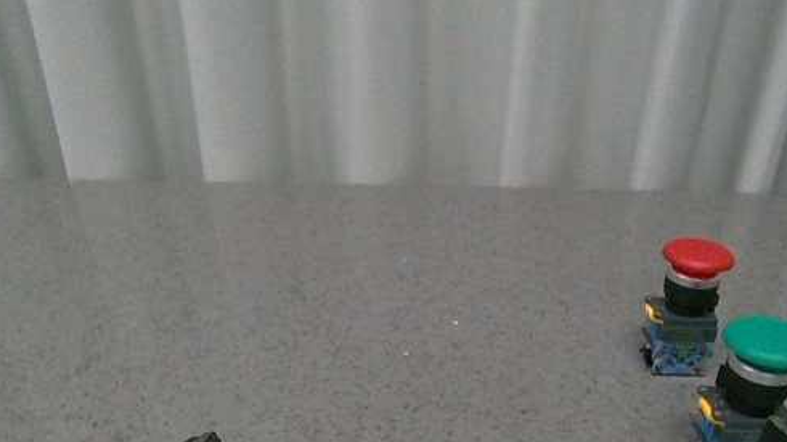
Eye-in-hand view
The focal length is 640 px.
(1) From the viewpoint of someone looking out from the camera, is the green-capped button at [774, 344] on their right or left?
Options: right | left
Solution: right
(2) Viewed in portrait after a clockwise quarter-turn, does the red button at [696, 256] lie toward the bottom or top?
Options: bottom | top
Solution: bottom
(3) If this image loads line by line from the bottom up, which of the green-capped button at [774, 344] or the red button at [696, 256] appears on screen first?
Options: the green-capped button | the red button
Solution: the green-capped button
